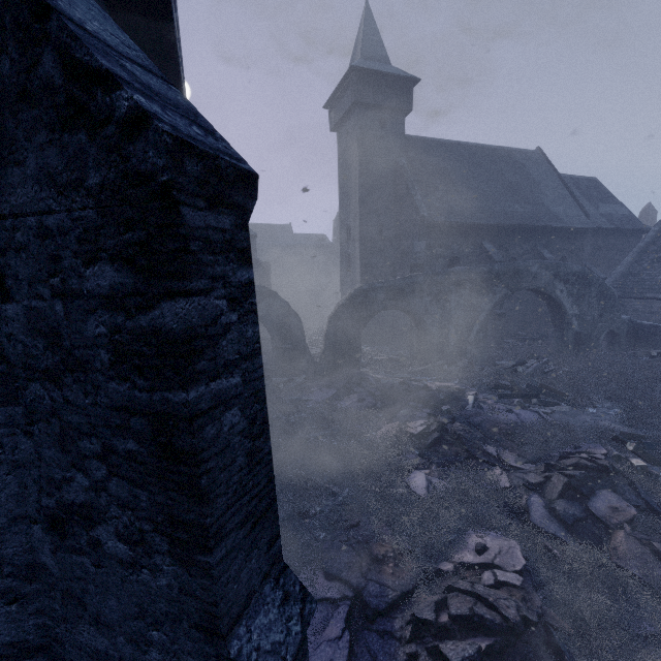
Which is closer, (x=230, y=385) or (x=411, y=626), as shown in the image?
(x=230, y=385)

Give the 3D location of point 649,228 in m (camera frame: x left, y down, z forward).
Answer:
(-22.72, -7.25, 23.56)

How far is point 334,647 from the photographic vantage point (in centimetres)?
358

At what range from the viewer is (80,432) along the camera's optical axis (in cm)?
192

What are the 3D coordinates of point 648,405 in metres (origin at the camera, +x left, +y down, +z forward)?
(-9.92, 2.34, 10.33)

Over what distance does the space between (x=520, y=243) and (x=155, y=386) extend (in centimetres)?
2313

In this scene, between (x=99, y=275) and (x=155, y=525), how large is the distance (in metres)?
1.38

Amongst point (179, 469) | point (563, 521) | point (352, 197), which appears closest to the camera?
point (179, 469)

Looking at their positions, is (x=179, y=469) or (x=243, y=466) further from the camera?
(x=243, y=466)

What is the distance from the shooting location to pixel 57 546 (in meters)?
2.15

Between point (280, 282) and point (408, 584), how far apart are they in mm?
36667

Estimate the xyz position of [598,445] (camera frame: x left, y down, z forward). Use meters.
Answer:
(-6.02, 2.59, 7.42)

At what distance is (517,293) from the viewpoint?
20.8 meters

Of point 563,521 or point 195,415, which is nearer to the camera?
point 195,415

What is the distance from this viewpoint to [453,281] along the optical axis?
562 inches

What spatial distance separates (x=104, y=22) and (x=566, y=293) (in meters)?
18.9

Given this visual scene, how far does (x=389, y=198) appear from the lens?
1970cm

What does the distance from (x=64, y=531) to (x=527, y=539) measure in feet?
19.2

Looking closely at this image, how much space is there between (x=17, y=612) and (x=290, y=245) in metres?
44.0

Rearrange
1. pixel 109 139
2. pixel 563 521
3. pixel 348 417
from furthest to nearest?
pixel 348 417 > pixel 563 521 > pixel 109 139

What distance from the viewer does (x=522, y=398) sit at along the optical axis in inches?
430

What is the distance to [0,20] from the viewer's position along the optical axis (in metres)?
1.55

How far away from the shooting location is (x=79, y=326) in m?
1.76
